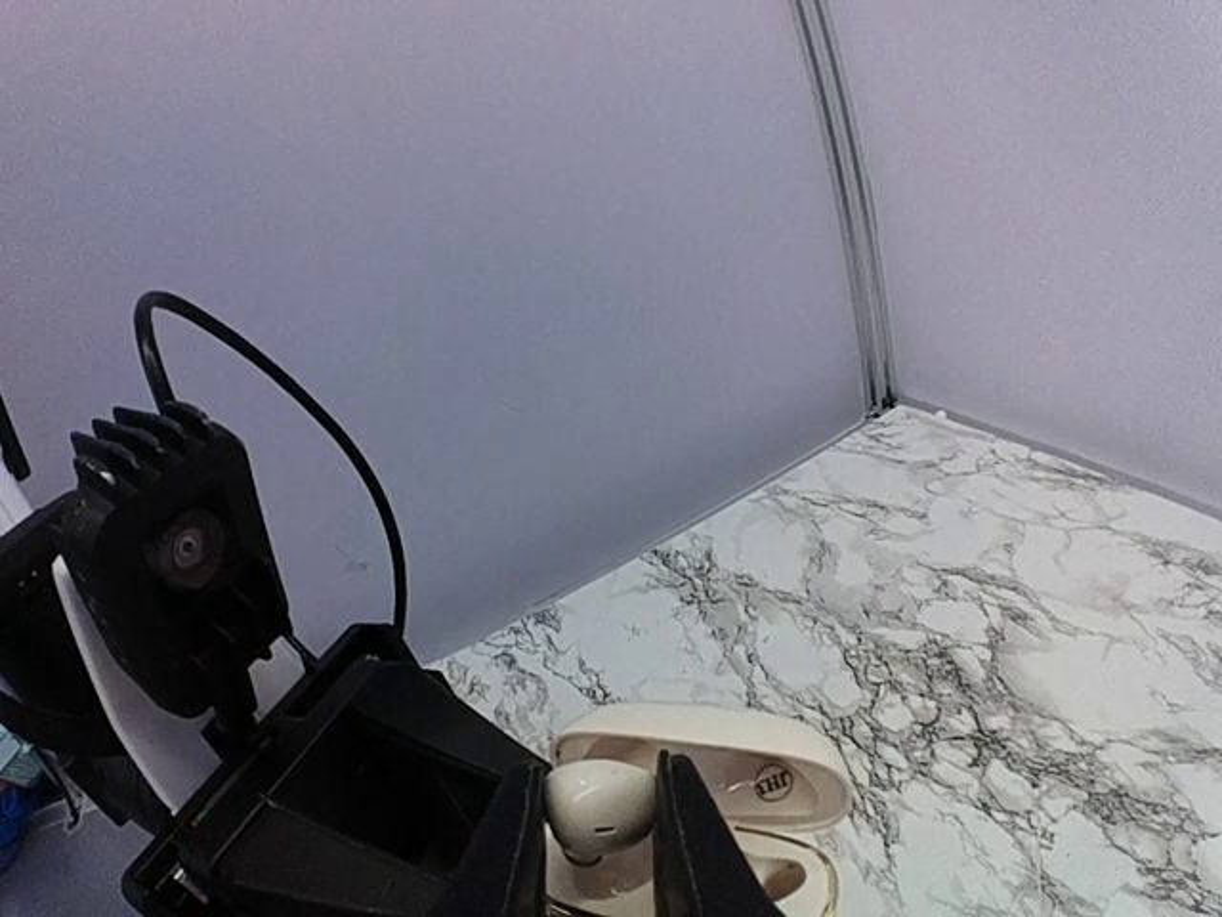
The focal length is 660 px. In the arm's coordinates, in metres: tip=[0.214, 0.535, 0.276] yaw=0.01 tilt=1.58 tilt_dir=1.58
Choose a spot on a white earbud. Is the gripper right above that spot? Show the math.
White earbud: at (596, 801)
Spot straight below the gripper: (602, 788)
Error right in the picture ≈ 0.000 m
Error up in the picture ≈ -0.007 m
Picture right, in the arm's axes = (cos(yaw), sin(yaw)) = (cos(0.01), sin(0.01)) = (1.000, 0.010)
Picture up, in the arm's axes = (-sin(yaw), cos(yaw)) = (-0.010, 1.000)
Move = error right * picture right + error up * picture up = 0.000 * (1.000, 0.010) + (-0.007) * (-0.010, 1.000) = (0.000, -0.007) m
Goal = tip + move = (0.214, 0.535) + (0.000, -0.007) = (0.214, 0.528) m
Distance to move = sqrt(0.000^2 + (-0.007)^2) = 0.007 m
Lined up (within 0.02 m)? 0.007 < 0.02, so yes
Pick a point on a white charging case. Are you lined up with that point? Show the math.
White charging case: at (774, 774)
Spot straight below the gripper: (602, 788)
Error right in the picture ≈ 0.026 m
Error up in the picture ≈ 0.002 m
Picture right, in the arm's axes = (cos(yaw), sin(yaw)) = (cos(0.01), sin(0.01)) = (1.000, 0.010)
Picture up, in the arm's axes = (-sin(yaw), cos(yaw)) = (-0.010, 1.000)
Move = error right * picture right + error up * picture up = 0.026 * (1.000, 0.010) + 0.002 * (-0.010, 1.000) = (0.026, 0.002) m
Goal = tip + move = (0.214, 0.535) + (0.026, 0.002) = (0.240, 0.537) m
Distance to move = sqrt(0.026^2 + 0.002^2) = 0.026 m
Lined up (within 0.02 m)? 0.026 >= 0.02, so no
